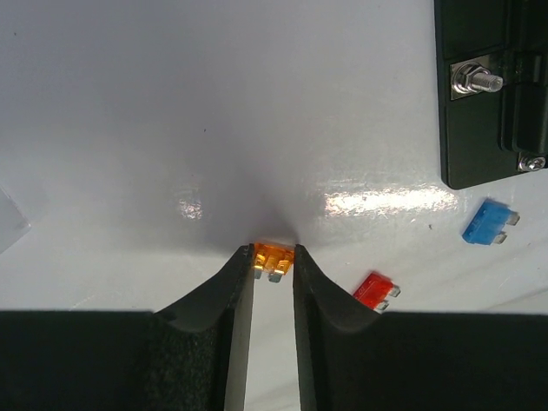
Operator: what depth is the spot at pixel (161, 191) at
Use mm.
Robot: 136
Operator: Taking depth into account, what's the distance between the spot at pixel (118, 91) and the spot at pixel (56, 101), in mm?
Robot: 22
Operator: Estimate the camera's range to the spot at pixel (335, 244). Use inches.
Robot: 5.9
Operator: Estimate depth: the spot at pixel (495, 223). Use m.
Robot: 0.143
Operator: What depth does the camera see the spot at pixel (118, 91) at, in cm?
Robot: 11.7
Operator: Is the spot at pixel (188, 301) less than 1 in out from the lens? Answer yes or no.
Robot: no
